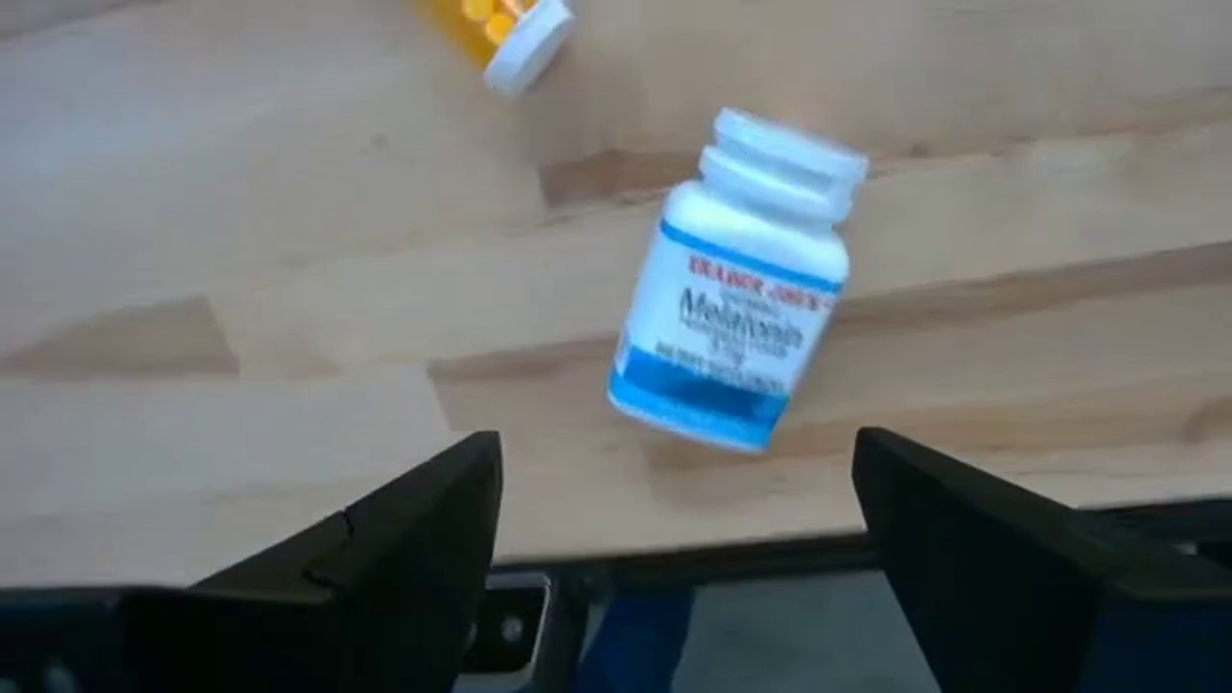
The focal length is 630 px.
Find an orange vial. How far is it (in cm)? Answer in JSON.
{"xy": [511, 31], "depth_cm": 14.6}
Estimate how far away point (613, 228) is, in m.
0.187
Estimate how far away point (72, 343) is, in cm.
22.4
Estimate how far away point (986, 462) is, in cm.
21.2
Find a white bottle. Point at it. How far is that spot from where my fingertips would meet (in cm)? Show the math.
Where the fingertips would meet: pixel (688, 455), depth ≈ 10.9 cm
White bottle: pixel (742, 280), depth ≈ 15.1 cm
Forward = object depth - fingertip depth = 15.1 - 10.9 = 4.2 cm
Right of the fingertips ≈ 1.7 cm
Down from the fingertips ≈ -3.5 cm
Straight-line distance = √(forward² + right² + down²) = √(4.2² + 1.7² + (-3.5)²) = 5.7 cm
